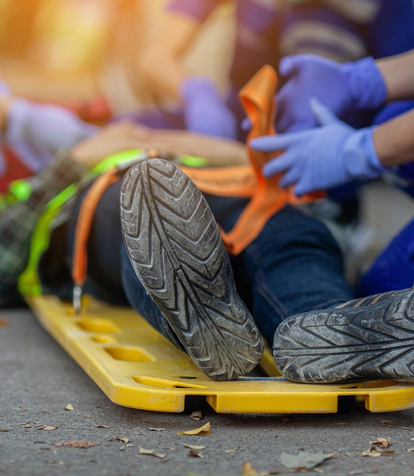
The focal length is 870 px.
Measure the hiking boot near x=187, y=269 for me, longest side. Measure in centimetres.
29
teleop here, will the hiking boot near x=187, y=269 fit between the pads at 5 centimetres open?
Nope
Please tell me how long the blue latex glove near x=325, y=88 is. Measure in centimetres.
25
What would you say the width of the blue latex glove near x=325, y=88 is (centimetres)?
11
whats closer to the camera the green fluorescent strap near x=54, y=206 or the dark blue jeans
dark blue jeans
